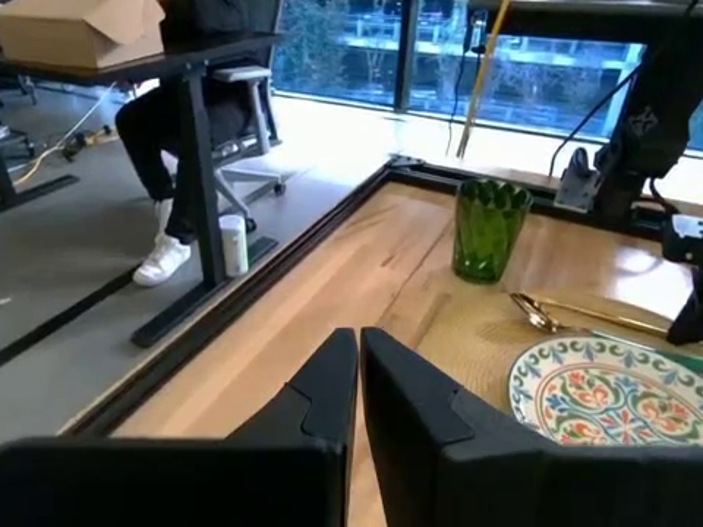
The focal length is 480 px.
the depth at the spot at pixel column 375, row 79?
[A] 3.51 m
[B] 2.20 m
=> A
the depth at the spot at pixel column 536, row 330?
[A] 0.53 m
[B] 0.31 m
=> A
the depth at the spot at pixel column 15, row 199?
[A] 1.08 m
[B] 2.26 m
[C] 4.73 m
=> B
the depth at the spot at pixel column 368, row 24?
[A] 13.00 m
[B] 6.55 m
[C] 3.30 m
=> C
